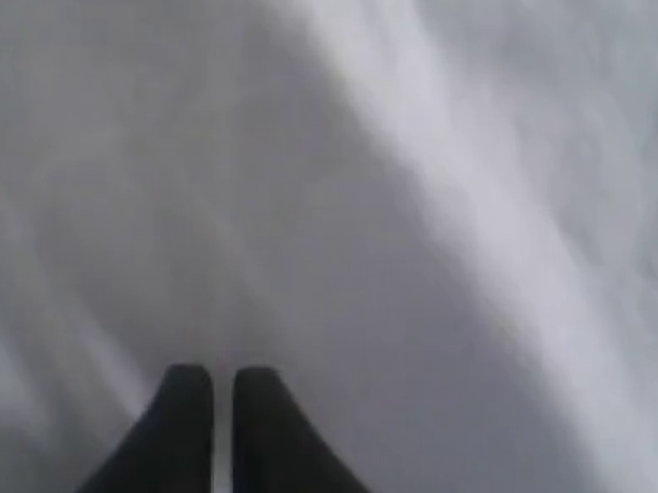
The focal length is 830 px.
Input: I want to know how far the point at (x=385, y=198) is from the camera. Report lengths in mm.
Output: The distance from the camera to the point at (x=385, y=198) is 150 millimetres.
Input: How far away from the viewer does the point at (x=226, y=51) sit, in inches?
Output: The z-distance from the camera to the point at (x=226, y=51) is 5.4 inches.
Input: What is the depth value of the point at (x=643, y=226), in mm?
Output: The point at (x=643, y=226) sits 188 millimetres from the camera.
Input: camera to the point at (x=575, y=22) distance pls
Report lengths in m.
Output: In this image, the depth of the point at (x=575, y=22) is roughly 0.178 metres.
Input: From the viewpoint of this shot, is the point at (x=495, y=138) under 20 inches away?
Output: Yes.
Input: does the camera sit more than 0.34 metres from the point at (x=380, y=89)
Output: No.
